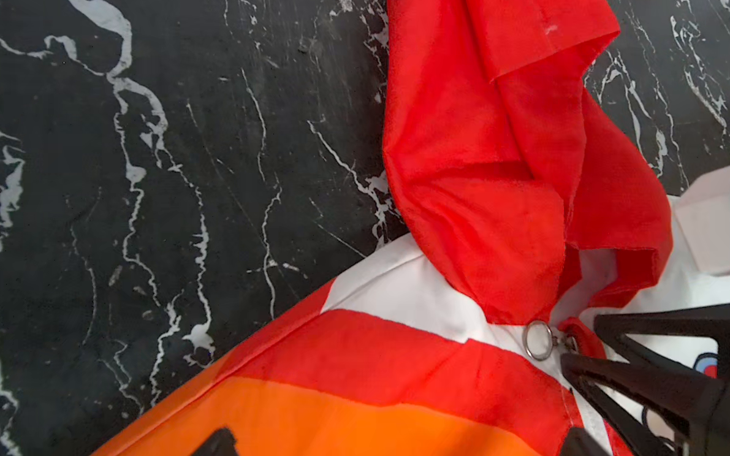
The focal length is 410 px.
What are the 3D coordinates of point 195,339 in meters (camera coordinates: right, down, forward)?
(-0.067, 0.042, 0.174)

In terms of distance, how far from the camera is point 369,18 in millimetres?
236

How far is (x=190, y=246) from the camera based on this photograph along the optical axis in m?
0.18

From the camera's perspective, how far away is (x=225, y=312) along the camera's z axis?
0.18 m

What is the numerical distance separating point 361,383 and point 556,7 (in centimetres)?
20.5

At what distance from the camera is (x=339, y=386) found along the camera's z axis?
17.3 cm

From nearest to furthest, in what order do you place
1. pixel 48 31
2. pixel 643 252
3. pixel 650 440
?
pixel 650 440 < pixel 48 31 < pixel 643 252

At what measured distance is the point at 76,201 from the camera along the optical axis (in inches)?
6.76

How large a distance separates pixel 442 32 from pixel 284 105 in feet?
0.30

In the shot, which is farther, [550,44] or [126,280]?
[550,44]

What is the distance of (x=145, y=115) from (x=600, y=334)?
0.23 meters

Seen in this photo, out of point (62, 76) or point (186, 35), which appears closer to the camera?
point (62, 76)

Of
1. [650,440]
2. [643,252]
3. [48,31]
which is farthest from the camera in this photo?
[643,252]

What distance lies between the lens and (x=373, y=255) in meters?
0.19

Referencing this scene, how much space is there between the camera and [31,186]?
16.8cm

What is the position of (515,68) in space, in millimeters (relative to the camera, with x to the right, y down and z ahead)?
(79, -78, 207)

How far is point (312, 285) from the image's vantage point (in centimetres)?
19.4

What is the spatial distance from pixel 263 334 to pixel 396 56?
137 millimetres

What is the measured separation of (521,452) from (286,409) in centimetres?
11.1

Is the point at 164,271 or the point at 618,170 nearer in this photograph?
the point at 164,271

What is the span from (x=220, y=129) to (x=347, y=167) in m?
0.06

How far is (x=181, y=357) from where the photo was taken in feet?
0.56

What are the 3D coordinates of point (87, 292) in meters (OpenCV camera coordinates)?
(-0.103, 0.022, 0.167)
